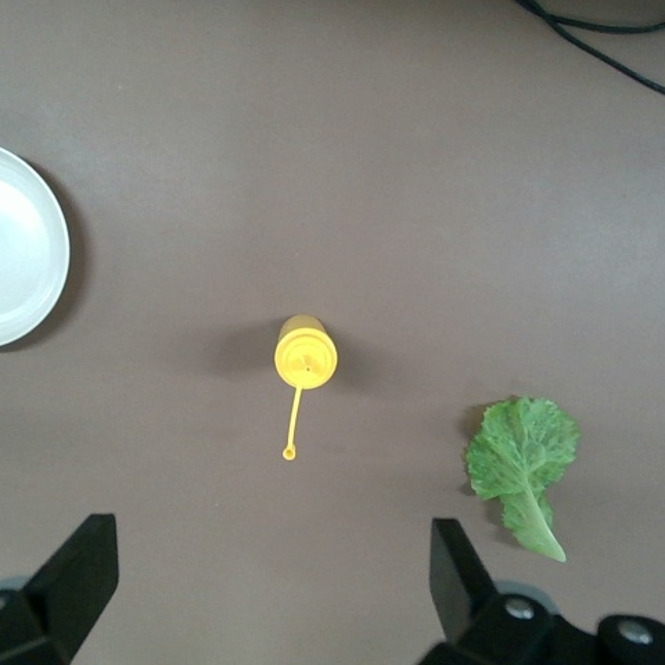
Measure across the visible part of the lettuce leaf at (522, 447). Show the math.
Physical size ≈ 14.6 cm
Endpoints: (512, 535), (528, 397)
Apparent size = sqrt((528 - 512)^2 + (535 - 397)^2) = 139 px
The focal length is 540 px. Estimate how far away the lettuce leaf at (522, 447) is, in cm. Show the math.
Depth = focal length * physical size / apparent size = 540 * 14.6 / 139 = 56.7 cm
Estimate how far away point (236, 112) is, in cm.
52.1
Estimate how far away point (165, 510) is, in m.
0.571
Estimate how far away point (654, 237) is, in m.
0.546
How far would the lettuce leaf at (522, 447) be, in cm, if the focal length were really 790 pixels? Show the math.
Depth = focal length * physical size / apparent size = 790 * 14.6 / 139 = 83.0 cm
